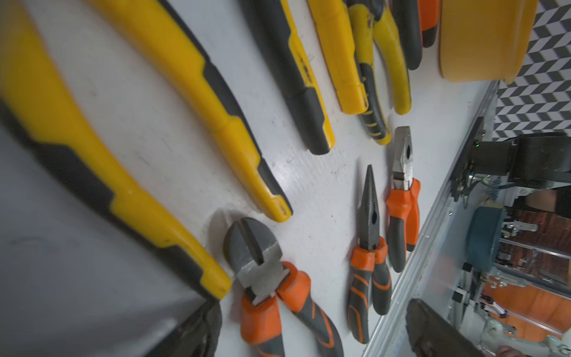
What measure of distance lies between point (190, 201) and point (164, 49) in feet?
0.17

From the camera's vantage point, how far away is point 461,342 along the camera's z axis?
0.06 m

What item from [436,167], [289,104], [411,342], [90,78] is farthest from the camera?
[436,167]

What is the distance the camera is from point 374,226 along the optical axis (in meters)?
0.17

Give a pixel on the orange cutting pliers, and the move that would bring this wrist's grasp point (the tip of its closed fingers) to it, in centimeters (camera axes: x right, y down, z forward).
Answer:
(262,278), offset (-2.0, -0.9, 0.5)

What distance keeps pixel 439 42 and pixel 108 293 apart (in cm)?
32.7

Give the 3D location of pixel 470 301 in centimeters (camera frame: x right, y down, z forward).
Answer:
(59.3, 36.3, 70.8)

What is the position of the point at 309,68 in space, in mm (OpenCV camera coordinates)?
(3, -53, 92)

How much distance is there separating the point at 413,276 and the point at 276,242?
0.998 feet

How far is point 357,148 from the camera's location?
6.15 inches

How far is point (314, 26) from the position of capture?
4.27 inches

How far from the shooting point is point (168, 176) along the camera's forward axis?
0.08 metres

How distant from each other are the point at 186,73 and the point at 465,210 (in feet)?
2.08

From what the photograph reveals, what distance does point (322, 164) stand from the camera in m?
0.13

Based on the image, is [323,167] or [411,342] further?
[323,167]

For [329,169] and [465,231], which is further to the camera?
[465,231]

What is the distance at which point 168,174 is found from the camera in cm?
7.6

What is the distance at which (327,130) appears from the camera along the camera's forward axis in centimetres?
10.8
